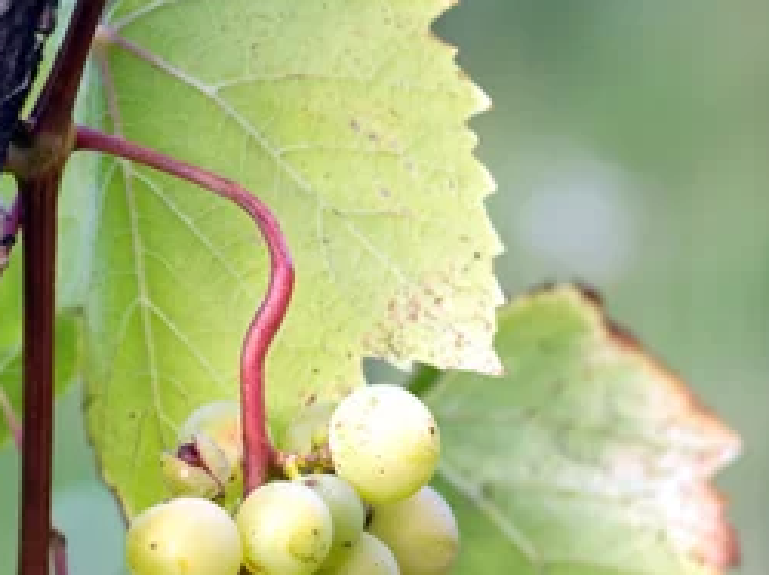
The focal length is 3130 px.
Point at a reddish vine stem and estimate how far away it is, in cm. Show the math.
Pixel: (269, 302)
Opposite edges: (170, 155), (278, 459)
Span in the image = sqrt((278 - 170)^2 + (459 - 155)^2) = 323 px
Real span ≈ 4.2 cm
Distance from the camera = focal length * real span / span in the image = 3130 * 4.2 / 323 = 40.7 cm
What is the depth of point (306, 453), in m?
0.423
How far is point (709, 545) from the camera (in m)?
0.576
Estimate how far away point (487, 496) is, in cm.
58.9
